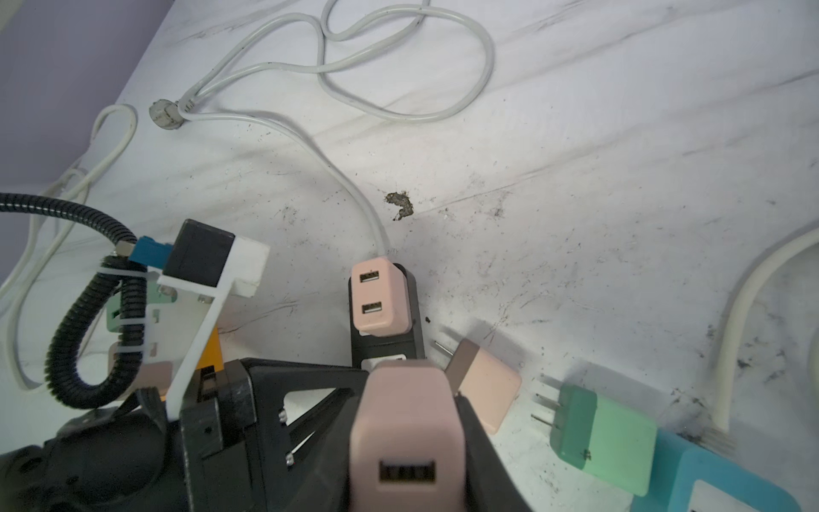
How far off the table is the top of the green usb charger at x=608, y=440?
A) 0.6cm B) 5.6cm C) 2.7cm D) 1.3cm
C
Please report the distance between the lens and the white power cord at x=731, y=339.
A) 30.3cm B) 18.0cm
B
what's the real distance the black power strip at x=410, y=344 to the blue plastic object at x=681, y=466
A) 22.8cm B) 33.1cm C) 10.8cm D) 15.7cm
D
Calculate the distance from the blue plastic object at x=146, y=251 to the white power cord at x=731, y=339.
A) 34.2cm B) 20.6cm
A
